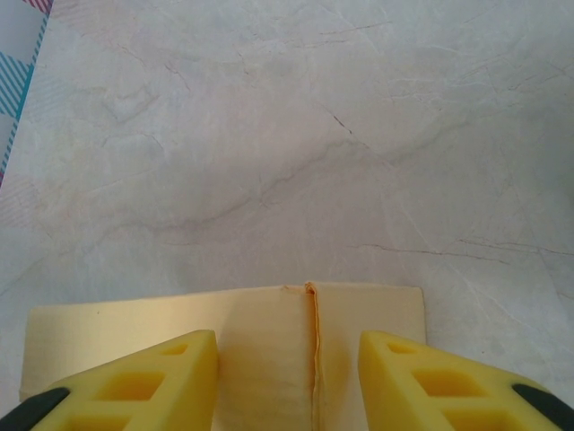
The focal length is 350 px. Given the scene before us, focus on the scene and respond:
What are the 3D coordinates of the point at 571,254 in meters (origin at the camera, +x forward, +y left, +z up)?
(0.136, -0.113, -0.015)

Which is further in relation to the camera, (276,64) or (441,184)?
(276,64)

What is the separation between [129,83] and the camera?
1.137 ft

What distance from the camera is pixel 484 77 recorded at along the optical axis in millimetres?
164

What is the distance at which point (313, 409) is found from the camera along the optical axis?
82 millimetres

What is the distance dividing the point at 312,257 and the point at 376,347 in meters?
0.12

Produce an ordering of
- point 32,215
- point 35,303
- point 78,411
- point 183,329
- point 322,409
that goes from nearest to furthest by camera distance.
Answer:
1. point 78,411
2. point 322,409
3. point 183,329
4. point 35,303
5. point 32,215

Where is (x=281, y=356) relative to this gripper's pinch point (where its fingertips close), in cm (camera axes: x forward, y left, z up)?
(-0.6, 0.2, 0.1)

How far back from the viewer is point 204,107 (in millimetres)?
275

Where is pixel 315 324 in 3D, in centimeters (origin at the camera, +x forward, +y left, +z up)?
(8.6, -0.8, -2.6)

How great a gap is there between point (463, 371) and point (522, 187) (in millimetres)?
113

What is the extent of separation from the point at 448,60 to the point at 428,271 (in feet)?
0.35

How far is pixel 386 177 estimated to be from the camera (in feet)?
0.60

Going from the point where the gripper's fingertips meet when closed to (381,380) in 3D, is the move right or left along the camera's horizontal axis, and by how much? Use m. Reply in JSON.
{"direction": "right", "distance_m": 0.019}

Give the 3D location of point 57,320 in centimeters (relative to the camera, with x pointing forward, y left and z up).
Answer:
(15.0, 9.7, -4.4)

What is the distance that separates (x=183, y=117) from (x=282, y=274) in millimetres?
162

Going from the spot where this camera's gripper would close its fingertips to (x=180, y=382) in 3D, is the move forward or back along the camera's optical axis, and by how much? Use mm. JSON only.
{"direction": "back", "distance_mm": 27}

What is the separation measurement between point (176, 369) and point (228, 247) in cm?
16.7

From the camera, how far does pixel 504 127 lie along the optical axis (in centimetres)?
15.6

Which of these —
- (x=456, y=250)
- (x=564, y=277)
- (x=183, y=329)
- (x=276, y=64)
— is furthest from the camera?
(x=276, y=64)

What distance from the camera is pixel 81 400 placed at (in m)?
0.06

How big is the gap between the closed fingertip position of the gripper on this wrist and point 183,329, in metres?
0.03

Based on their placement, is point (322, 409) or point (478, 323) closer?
point (322, 409)

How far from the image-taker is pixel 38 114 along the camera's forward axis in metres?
0.47

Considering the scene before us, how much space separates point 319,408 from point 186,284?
0.617 feet

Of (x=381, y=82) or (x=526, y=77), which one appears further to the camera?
(x=381, y=82)

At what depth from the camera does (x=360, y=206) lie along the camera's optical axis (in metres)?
0.19
